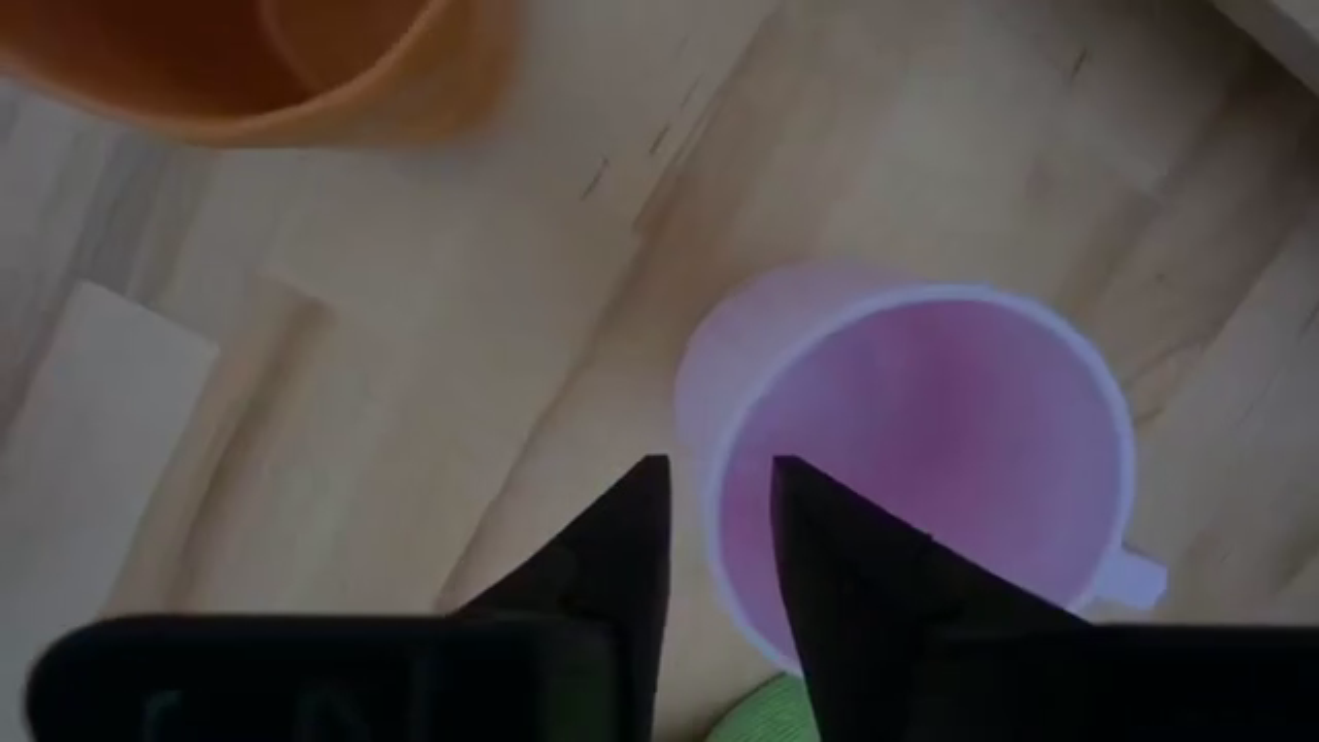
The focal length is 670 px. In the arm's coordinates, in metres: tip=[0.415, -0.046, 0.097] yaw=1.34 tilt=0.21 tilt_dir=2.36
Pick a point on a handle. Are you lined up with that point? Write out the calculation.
Handle: pixel (1134, 578)
Going straight down, the gripper lands at: (659, 381)
Offset right in the image ≈ 0.179 m
Offset up in the image ≈ -0.080 m
Image right, in the arm's axes = (cos(yaw), sin(yaw)) = (cos(1.34), sin(1.34)) = (0.229, 0.973)
Image up, in the arm's axes = (-sin(yaw), cos(yaw)) = (-0.973, 0.229)
Move = offset right × image right + offset up × image up = 0.179 × (0.229, 0.973) + (-0.080) × (-0.973, 0.229) = (0.119, 0.156) m
Goal = tip + move = (0.415, -0.046) + (0.119, 0.156) = (0.534, 0.110) m
Length of the move = √(0.119² + 0.156²) = 0.196 m
Lined up (within 0.02 m)? 0.196 ≥ 0.02, so no
